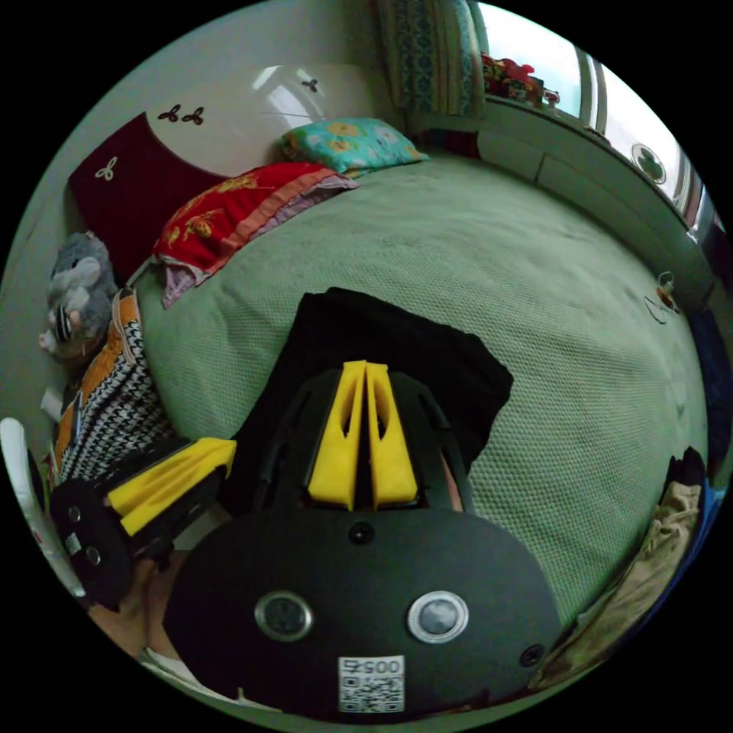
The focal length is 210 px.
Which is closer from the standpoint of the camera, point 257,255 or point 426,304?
point 426,304

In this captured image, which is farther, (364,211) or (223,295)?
(364,211)

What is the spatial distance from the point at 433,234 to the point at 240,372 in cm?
46.1

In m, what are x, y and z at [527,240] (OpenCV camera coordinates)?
(0.398, -0.332, 0.387)

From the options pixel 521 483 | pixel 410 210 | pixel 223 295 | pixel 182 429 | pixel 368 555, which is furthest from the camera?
pixel 410 210

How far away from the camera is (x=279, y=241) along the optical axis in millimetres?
438

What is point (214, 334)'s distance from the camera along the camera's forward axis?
0.339m

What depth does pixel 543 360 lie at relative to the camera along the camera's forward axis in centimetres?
25.3

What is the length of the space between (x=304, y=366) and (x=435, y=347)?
0.167 metres

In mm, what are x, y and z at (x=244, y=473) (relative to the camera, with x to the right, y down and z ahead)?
(-151, 122, 213)

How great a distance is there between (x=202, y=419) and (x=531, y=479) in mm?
473

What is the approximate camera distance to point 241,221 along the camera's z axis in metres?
0.433

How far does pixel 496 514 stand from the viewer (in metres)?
0.184

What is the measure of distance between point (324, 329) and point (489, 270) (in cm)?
31.6

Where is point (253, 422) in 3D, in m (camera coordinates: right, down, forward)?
(-0.147, 0.063, 0.239)

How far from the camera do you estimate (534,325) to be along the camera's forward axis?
27.6 cm

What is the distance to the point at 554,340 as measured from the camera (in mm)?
263

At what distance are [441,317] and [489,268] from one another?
0.558ft

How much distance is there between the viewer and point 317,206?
524mm

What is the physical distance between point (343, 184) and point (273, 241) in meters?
0.347

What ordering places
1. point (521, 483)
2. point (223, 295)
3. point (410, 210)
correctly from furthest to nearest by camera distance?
point (410, 210) → point (223, 295) → point (521, 483)

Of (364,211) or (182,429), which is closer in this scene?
(182,429)

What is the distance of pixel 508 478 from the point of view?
198 millimetres
